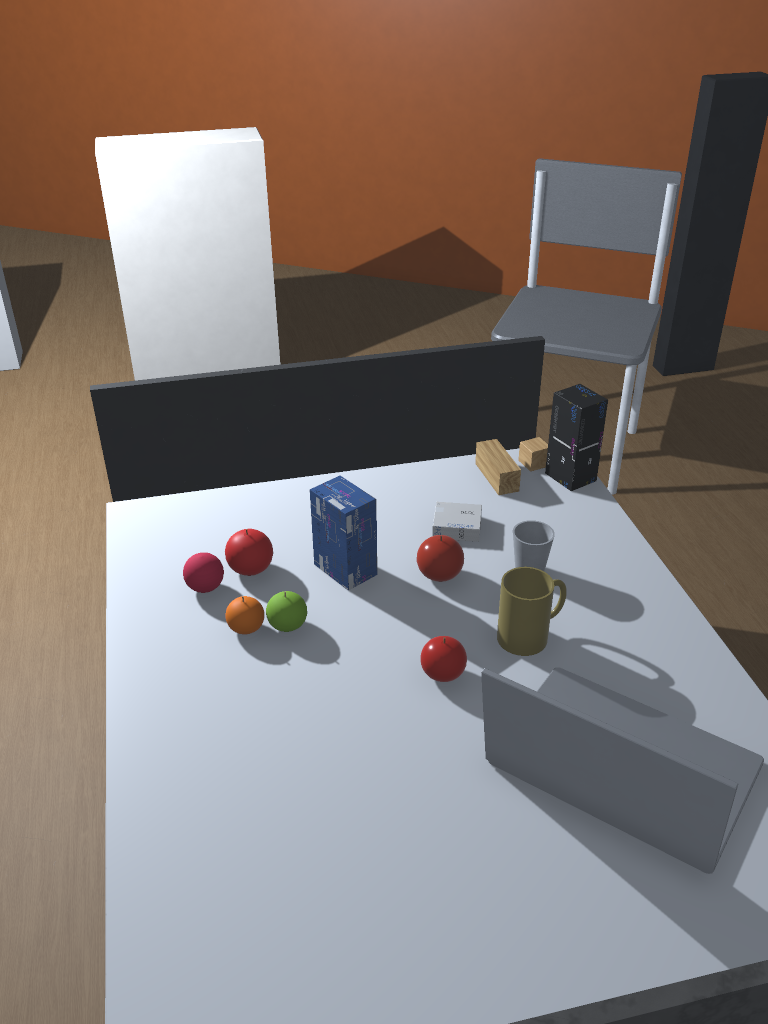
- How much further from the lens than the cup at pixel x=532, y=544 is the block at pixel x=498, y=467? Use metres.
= 0.25
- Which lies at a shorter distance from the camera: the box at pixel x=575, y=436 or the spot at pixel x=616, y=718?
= spot at pixel x=616, y=718
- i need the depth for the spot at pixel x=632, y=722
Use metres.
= 1.35
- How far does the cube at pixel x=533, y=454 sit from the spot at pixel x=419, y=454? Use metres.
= 0.37
